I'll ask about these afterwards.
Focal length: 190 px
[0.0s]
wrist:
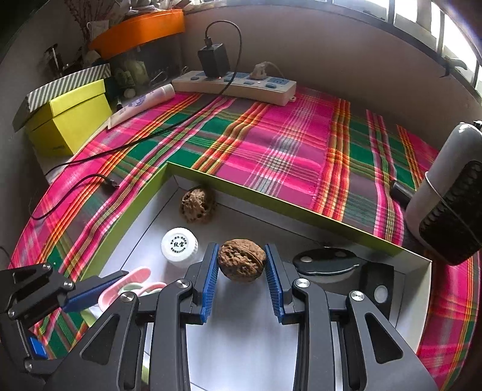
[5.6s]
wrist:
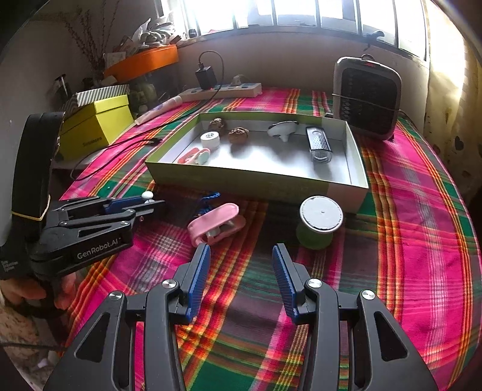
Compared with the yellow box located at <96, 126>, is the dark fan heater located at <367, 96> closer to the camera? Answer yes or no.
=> Yes
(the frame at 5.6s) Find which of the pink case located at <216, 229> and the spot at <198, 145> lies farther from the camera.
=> The spot at <198, 145>
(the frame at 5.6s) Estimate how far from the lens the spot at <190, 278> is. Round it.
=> 3 in
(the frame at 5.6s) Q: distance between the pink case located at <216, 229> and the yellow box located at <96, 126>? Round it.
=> 18 in
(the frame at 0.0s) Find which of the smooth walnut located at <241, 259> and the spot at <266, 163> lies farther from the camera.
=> The spot at <266, 163>
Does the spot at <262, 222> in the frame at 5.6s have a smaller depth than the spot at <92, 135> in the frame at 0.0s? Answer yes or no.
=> Yes
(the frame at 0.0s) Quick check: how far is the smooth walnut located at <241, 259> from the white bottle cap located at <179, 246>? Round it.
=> 2 in
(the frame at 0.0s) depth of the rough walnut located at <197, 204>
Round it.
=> 5 in
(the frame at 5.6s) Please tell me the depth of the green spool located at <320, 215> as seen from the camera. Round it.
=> 5 in
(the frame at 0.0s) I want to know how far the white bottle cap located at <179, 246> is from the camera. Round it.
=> 5 in
